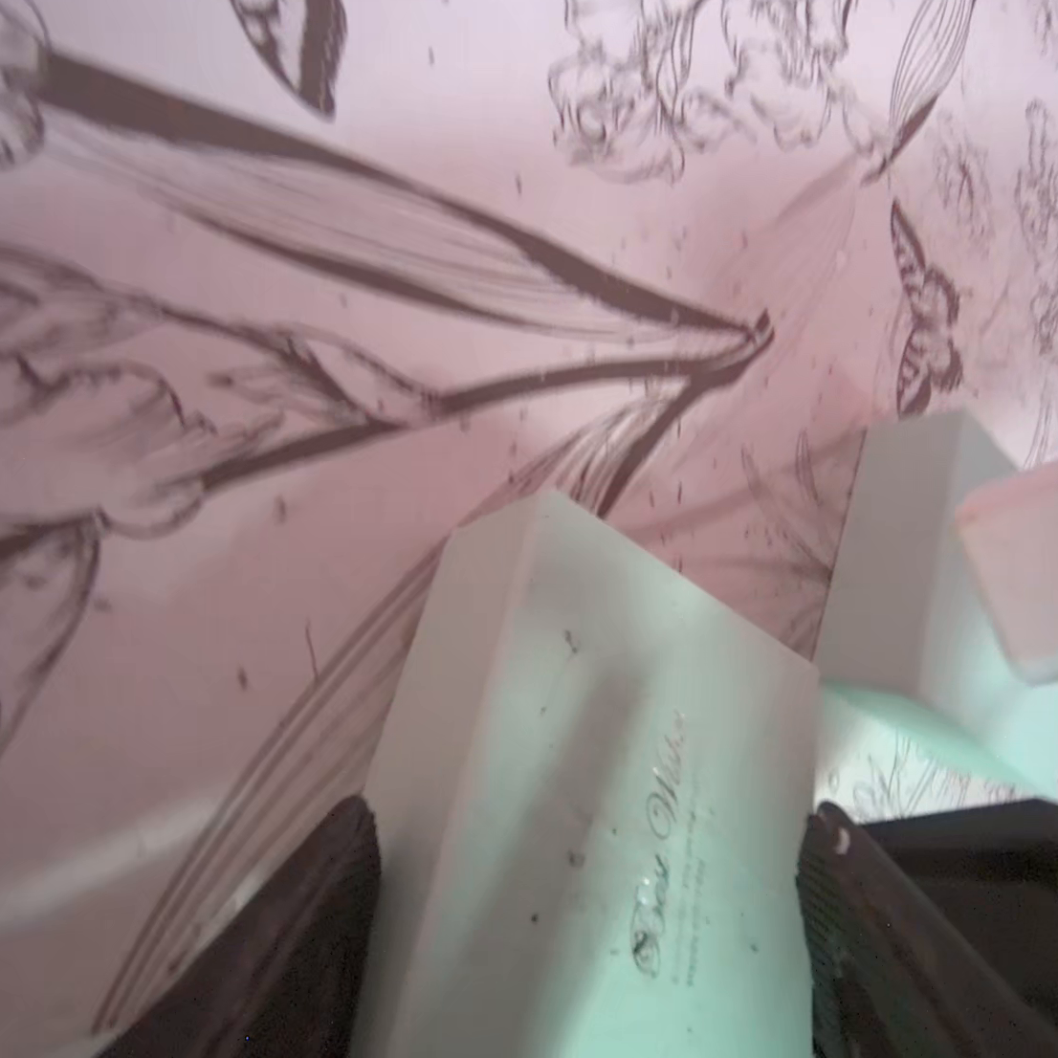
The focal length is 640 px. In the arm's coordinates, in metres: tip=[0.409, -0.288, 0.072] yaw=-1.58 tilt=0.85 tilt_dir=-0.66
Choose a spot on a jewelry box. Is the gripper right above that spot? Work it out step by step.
Jewelry box: at (603, 783)
Going straight down, the gripper lands at: (572, 826)
Offset right in the image ≈ 0.008 m
Offset up in the image ≈ 0.004 m
Image right, in the arm's axes = (cos(yaw), sin(yaw)) = (cos(-1.58), sin(-1.58)) = (-0.009, -1.000)
Image up, in the arm's axes = (-sin(yaw), cos(yaw)) = (1.000, -0.009)
Move = offset right × image right + offset up × image up = 0.008 × (-0.009, -1.000) + 0.004 × (1.000, -0.009) = (0.004, -0.008) m
Goal = tip + move = (0.409, -0.288) + (0.004, -0.008) = (0.413, -0.296) m
Length of the move = √(0.004² + (-0.008)²) = 0.009 m
Lined up (within 0.02 m)? 0.009 < 0.02, so yes
